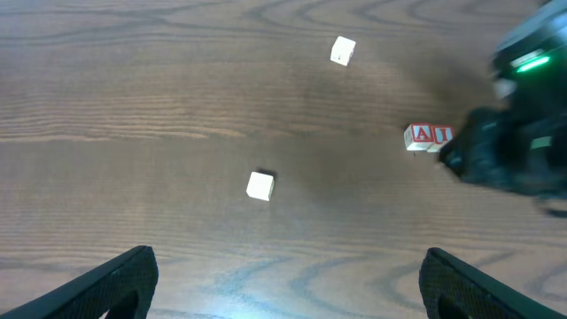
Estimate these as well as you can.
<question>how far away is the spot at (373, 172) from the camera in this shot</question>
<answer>428 millimeters.</answer>
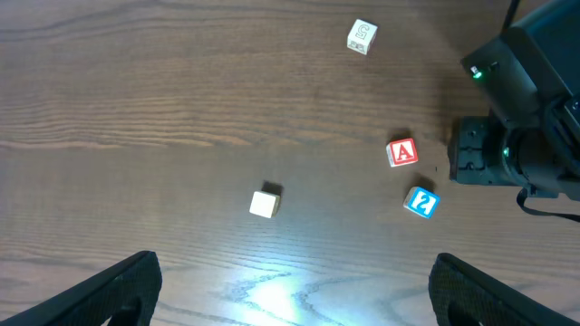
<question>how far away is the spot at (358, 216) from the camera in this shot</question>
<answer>405 millimeters.</answer>
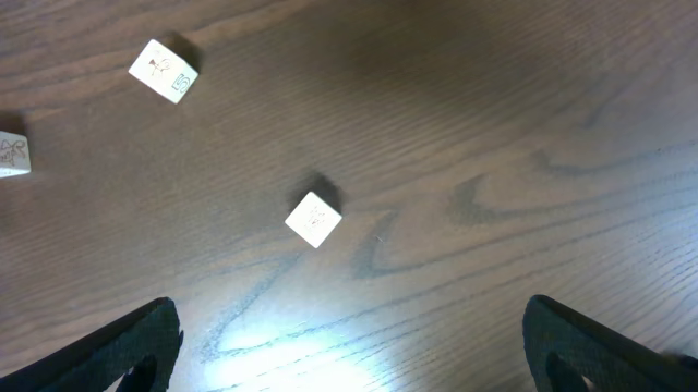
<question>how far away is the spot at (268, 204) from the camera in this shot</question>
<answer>286 millimeters.</answer>
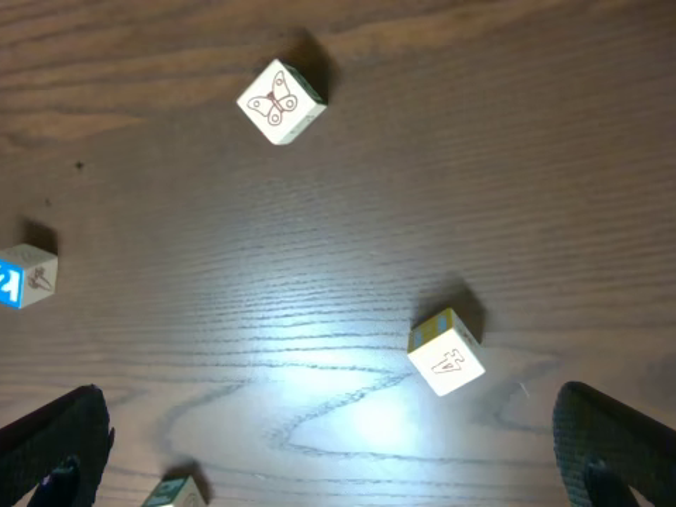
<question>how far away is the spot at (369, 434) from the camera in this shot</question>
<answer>301 millimeters.</answer>
